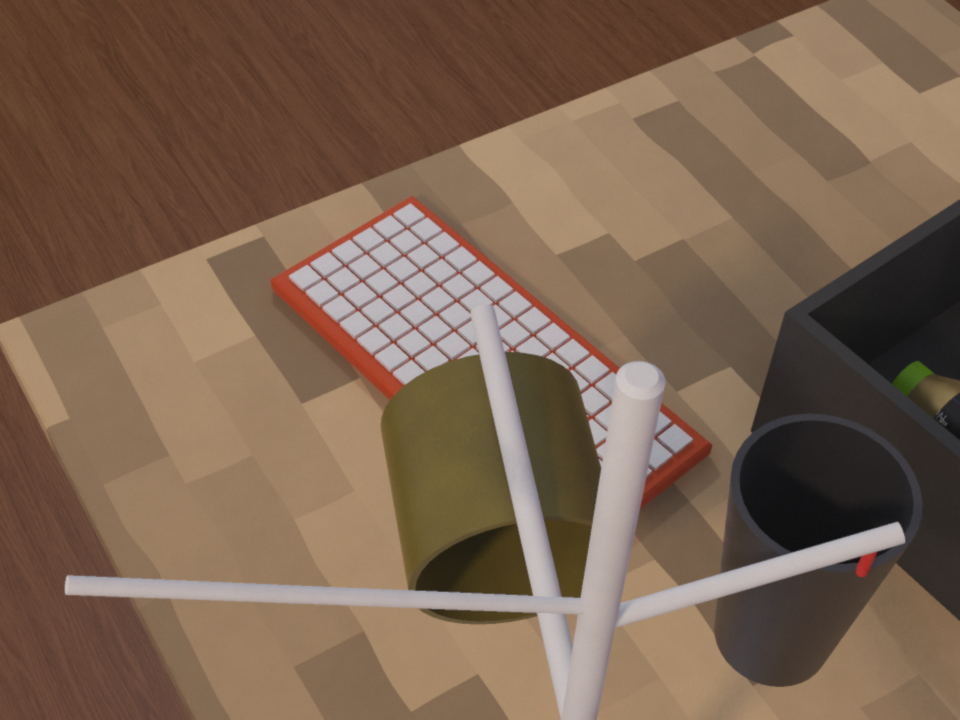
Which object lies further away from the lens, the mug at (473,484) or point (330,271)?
Point (330,271)

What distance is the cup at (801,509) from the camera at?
About 54.1 cm

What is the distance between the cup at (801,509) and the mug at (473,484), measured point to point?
About 12.9 cm

